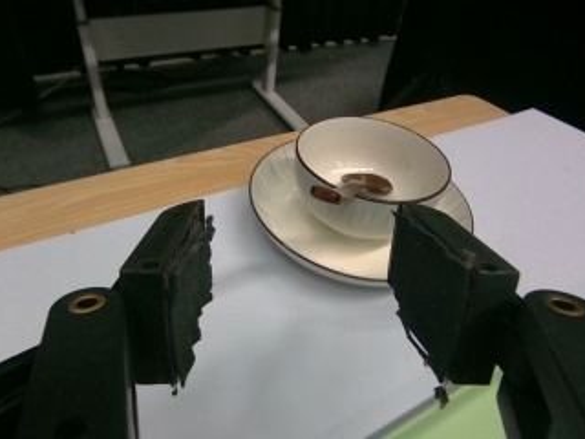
Depth to the cup at (372, 172), please. Give it in centimetres.
Answer:
34.4cm
Depth to point (165, 313), please. Give it in centimetres.
Answer:
7.2cm
Depth to point (244, 326), please. Give it in centimetres.
Answer:
26.1cm
